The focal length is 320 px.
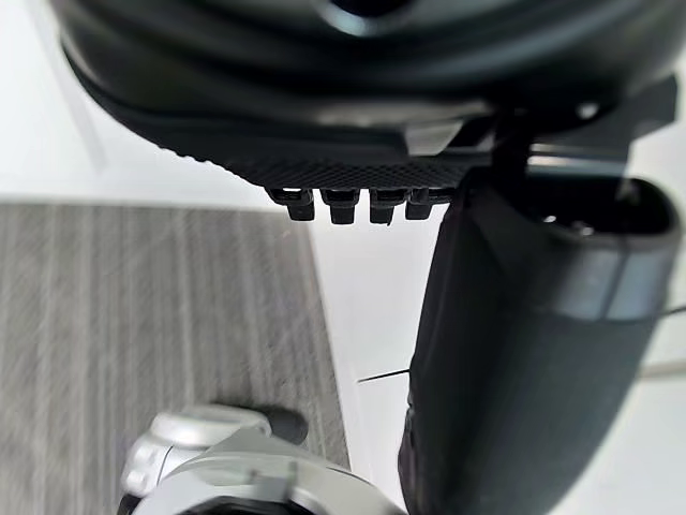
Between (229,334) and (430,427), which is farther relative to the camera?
(229,334)

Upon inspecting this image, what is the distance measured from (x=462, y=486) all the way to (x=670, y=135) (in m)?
0.250

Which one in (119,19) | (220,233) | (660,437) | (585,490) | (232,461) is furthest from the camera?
(220,233)

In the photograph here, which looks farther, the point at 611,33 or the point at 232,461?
the point at 232,461

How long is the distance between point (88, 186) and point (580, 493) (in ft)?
2.748

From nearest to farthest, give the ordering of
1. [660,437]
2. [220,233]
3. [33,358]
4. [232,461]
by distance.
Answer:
[232,461]
[660,437]
[33,358]
[220,233]

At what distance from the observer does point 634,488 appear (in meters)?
0.214

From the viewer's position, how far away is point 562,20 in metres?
0.044

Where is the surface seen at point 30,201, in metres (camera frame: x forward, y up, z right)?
(0.596, 0.129, -0.617)

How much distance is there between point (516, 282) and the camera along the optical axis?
44mm

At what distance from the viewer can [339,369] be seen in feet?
2.294

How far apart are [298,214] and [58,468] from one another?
647 mm

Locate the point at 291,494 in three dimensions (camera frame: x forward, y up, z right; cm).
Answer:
(9.3, -6.5, -2.0)

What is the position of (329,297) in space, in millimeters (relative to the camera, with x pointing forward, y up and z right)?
(750, -63, -70)

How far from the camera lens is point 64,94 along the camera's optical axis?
1.443ft

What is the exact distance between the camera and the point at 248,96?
0.167ft

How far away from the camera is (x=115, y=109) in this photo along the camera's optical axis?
0.053m

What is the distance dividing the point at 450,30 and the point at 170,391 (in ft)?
2.237

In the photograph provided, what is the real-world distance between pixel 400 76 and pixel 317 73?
1.2cm

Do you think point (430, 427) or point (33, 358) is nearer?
point (430, 427)

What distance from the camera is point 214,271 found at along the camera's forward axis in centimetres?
67.7

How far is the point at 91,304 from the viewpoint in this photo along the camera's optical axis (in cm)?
57.4
